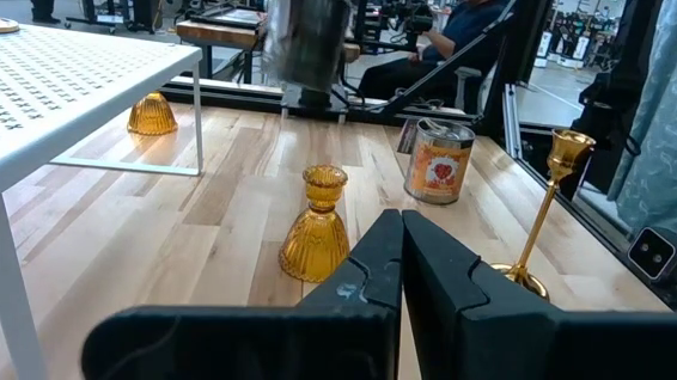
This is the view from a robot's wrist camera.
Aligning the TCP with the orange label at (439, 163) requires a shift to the right.
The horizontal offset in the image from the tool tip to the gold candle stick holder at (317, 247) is 0.055 m to the left.
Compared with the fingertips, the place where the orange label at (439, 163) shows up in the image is higher.
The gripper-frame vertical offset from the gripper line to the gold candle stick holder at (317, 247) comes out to 0.131 m down.
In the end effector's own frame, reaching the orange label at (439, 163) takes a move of 0.080 m to the right, 0.105 m down and 0.365 m forward.
